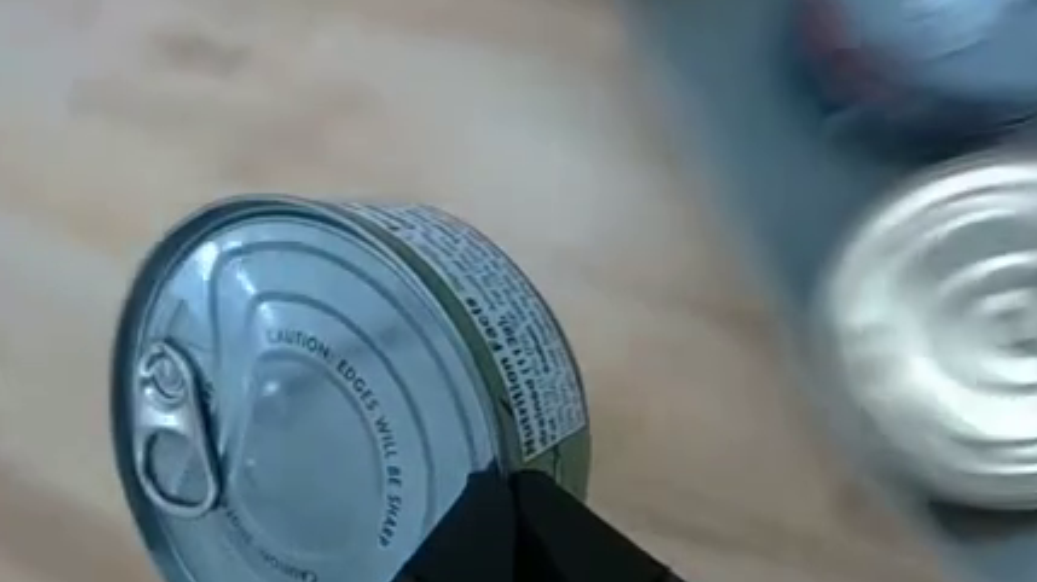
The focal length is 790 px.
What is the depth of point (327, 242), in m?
0.122
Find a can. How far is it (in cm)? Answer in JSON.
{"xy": [346, 370], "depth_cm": 12.3}
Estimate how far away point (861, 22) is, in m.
0.181
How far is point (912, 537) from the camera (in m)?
0.233
